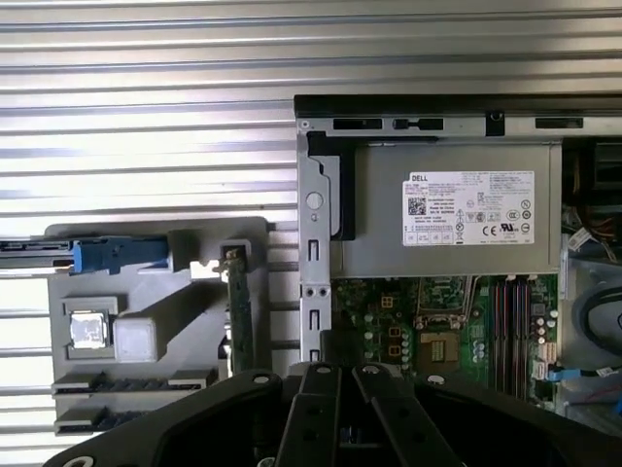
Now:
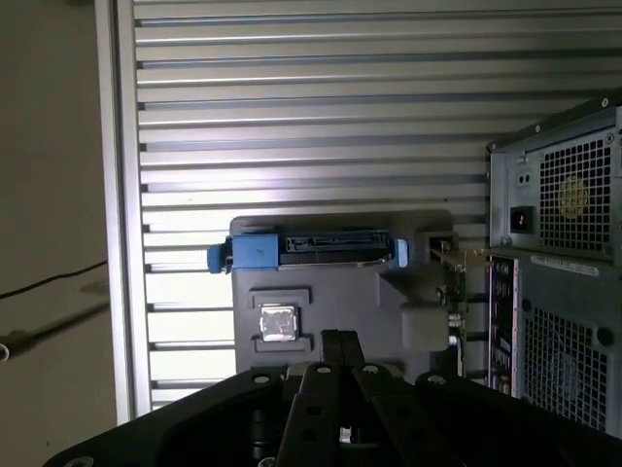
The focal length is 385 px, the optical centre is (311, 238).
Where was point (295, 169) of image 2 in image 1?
[111, 177]
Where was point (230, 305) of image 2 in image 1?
[47, 311]
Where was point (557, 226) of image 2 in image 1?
hidden
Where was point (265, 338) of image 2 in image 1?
[76, 345]
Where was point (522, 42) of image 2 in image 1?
[336, 48]
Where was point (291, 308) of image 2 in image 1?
[100, 316]
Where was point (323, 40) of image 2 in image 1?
[135, 48]
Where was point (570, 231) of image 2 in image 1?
hidden
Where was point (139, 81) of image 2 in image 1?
out of view
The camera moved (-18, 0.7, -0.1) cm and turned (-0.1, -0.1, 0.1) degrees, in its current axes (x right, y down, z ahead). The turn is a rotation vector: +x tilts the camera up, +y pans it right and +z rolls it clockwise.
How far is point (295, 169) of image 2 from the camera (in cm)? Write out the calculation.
Match in image 1: (111, 177)
Lens distortion: small
With the camera's turn undone = (111, 177) rotated by (0.1, 0.1, -0.1) degrees = (112, 177)
Disparity in x = 112 - 295 = -183 px
Pixels from centre = 112 - 311 = -199 px
Depth = (focal length * move right - pixels from centre * move ahead) / disparity = (385 * (-18) - (-199) * (-0.1)) / (-183) = (-6930 - 19.9) / (-183) = -6949.9 / (-183) = 38.0 cm
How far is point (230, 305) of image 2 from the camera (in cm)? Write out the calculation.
Match in image 1: (47, 311)
Lens distortion: small
With the camera's turn undone = (47, 311) rotated by (0.1, 0.1, -0.1) degrees = (48, 311)
Disparity in x = 48 - 230 = -182 px
Pixels from centre = 48 - 311 = -263 px
Depth = (focal length * move right - pixels from centre * move ahead) / disparity = (385 * (-18) - (-263) * (-0.1)) / (-182) = (-6930 - 26.3) / (-182) = -6956.3 / (-182) = 38.2 cm
